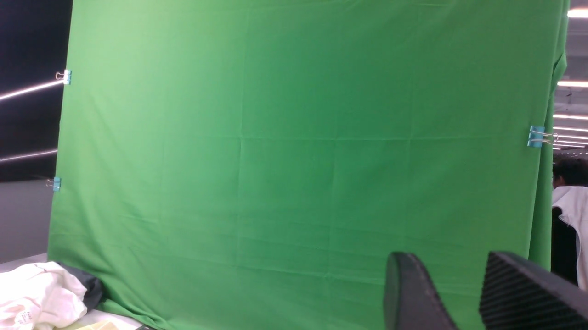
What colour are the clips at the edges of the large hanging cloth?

The clips are blue.

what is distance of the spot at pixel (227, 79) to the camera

about 81.1 centimeters

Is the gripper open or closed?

Slightly open

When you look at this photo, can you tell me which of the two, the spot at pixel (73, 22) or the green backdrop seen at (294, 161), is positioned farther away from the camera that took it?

the spot at pixel (73, 22)

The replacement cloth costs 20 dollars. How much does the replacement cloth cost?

The replacement cloth costs 20 dollars.

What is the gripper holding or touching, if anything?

Nothing

